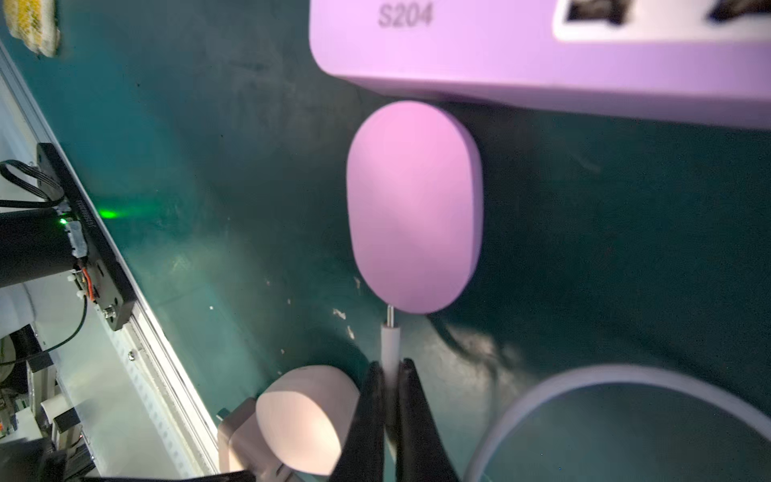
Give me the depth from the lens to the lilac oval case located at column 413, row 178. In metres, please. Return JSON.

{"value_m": 0.078}

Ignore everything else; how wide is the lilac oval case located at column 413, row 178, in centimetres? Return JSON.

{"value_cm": 4.2}

